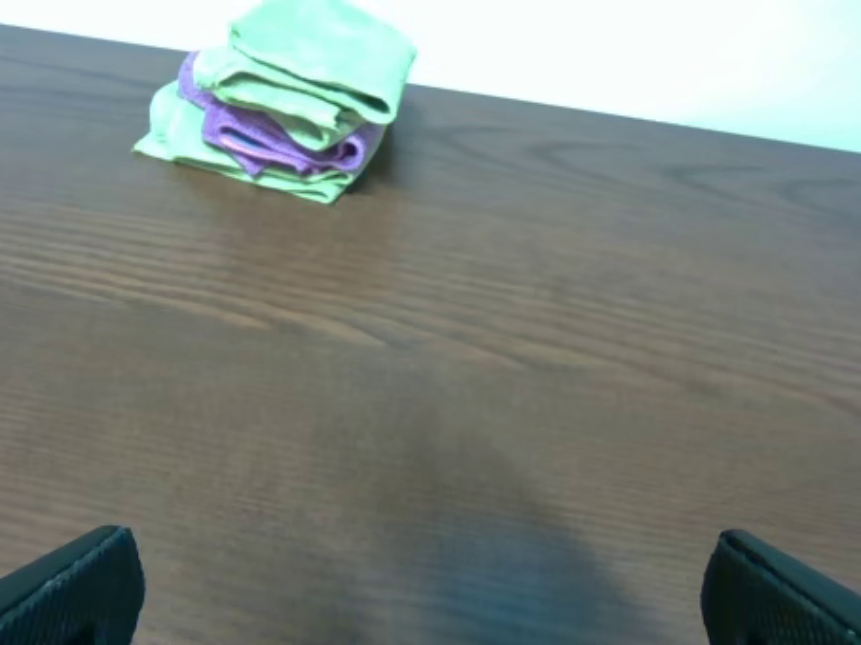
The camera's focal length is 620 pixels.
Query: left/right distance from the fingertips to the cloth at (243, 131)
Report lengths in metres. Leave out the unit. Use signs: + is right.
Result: -0.109
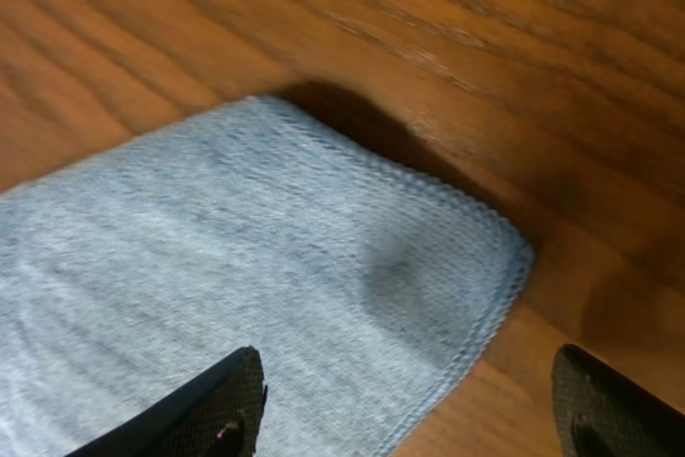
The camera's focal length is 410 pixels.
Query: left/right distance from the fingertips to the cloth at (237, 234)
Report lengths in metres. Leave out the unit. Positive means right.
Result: -0.049
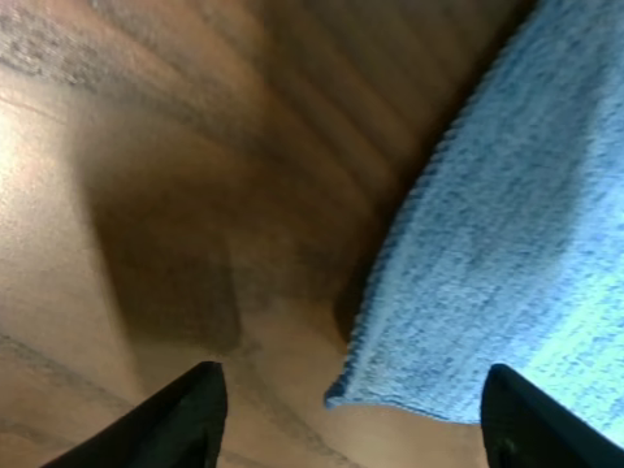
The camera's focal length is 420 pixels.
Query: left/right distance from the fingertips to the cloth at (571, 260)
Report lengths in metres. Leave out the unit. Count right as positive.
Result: +0.072
